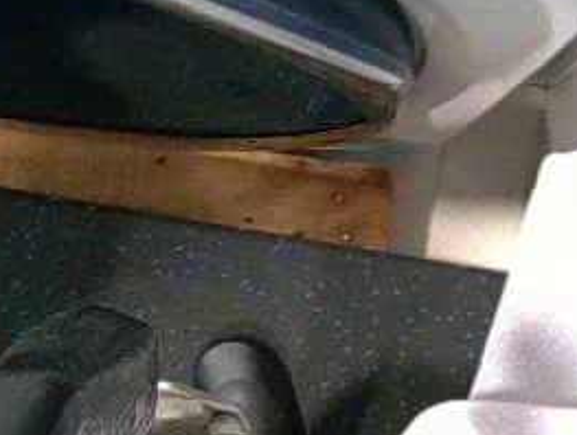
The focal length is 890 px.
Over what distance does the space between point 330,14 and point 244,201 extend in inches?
19.34

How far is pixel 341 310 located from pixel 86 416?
569mm

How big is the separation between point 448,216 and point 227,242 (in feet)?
0.761

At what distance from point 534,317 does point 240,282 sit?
34.9 cm

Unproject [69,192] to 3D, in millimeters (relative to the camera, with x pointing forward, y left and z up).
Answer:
(710, 172, 19)

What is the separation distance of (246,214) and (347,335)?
0.137 m

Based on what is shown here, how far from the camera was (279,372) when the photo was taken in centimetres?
62.8

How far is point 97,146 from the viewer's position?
0.712m

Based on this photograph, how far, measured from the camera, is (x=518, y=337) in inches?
12.78

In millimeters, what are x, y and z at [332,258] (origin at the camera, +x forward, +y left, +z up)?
(639, -32, -30)

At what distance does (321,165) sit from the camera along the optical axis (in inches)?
28.01

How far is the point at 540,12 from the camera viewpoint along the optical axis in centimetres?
26.6

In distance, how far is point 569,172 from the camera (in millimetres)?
320

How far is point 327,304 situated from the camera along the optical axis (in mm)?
638

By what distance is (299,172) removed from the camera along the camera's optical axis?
0.712 m

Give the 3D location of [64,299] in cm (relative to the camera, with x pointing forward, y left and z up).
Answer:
(64.5, 16.1, -6.0)

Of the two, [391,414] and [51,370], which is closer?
[51,370]

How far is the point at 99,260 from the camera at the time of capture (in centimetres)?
64.5

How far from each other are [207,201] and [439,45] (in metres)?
0.421
